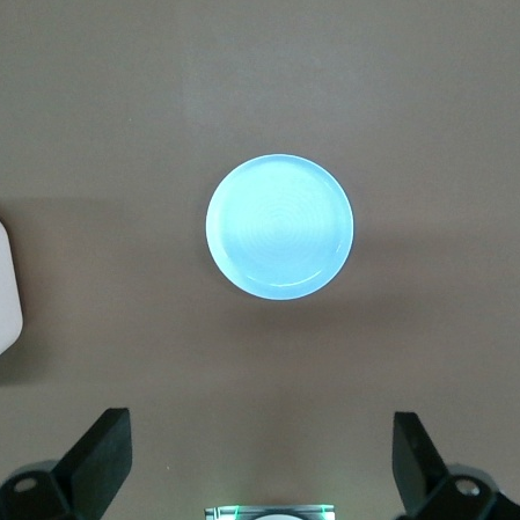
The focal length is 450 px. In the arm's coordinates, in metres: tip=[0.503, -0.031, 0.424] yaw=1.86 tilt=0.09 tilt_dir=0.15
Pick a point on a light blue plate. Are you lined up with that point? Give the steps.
Light blue plate: at (279, 226)
Where the gripper would land: (288, 238)
Error right in the image ≈ -0.011 m
Error up in the image ≈ 0.016 m
Image right, in the arm's axes = (cos(yaw), sin(yaw)) = (cos(1.86), sin(1.86)) = (-0.285, 0.958)
Image up, in the arm's axes = (-sin(yaw), cos(yaw)) = (-0.958, -0.285)
Move = error right · image right + error up · image up = -0.011 · (-0.285, 0.958) + 0.016 · (-0.958, -0.285) = (-0.012, -0.015) m
Goal = tip + move = (0.503, -0.031) + (-0.012, -0.015) = (0.491, -0.046) m
Length of the move = √((-0.012)² + (-0.015)²) = 0.019 m
Lined up (within 0.02 m)? 0.019 < 0.02, so yes
